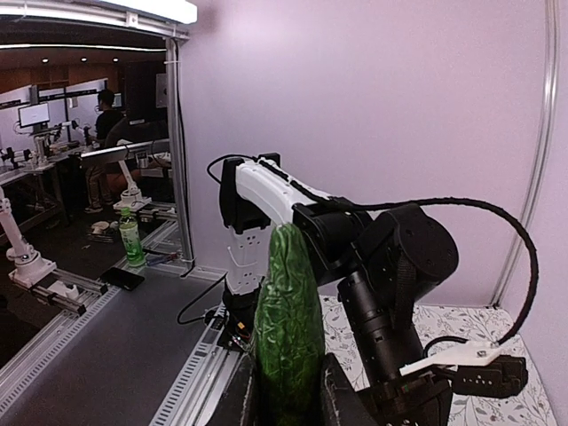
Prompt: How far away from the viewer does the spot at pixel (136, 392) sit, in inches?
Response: 20.0

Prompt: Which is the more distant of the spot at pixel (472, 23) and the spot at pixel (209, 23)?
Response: spot at pixel (209, 23)

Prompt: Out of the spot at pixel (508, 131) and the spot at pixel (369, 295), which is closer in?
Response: spot at pixel (369, 295)

